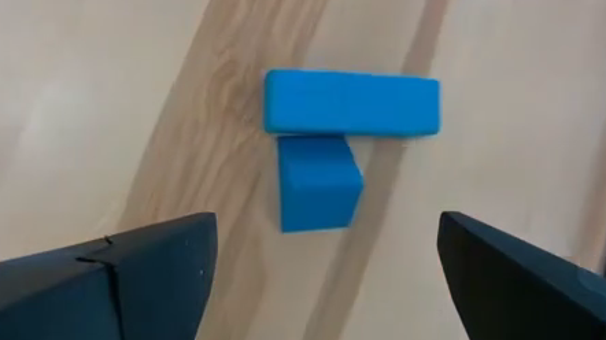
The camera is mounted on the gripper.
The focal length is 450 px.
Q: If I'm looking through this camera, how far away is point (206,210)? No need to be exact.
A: Approximately 7 inches.
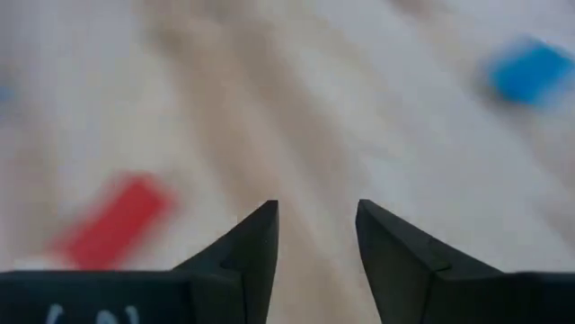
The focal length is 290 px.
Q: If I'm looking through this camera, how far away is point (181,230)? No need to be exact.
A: Approximately 7 inches.
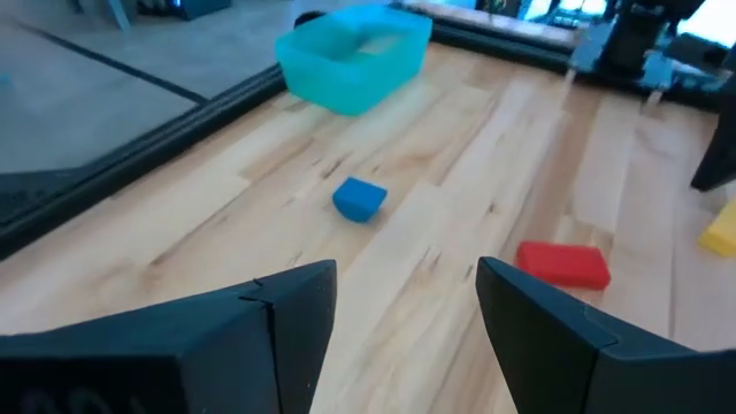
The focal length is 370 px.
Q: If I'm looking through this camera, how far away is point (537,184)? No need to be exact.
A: Approximately 14 inches.
